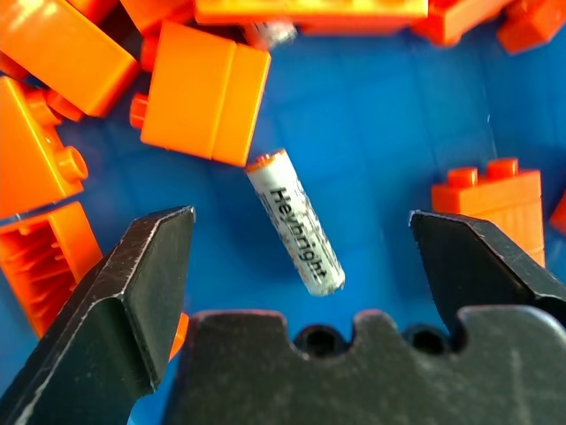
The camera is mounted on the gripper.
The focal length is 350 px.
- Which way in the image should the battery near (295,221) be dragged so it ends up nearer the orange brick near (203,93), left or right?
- Left.
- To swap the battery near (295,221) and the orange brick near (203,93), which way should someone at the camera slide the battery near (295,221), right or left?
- Left.
